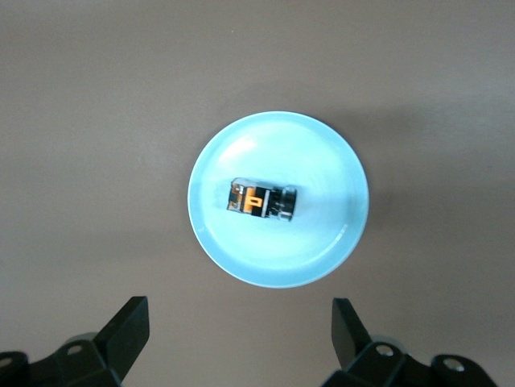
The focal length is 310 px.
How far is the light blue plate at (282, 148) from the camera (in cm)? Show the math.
Real span ≈ 18.4 cm
Edges: (188, 199), (368, 199)
Apparent span = 368 - 188 = 180 px
Distance = focal length * real span / apparent span = 310 * 18.4 / 180 = 31.7 cm
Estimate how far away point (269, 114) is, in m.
0.306
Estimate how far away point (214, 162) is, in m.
0.325
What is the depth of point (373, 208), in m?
0.332
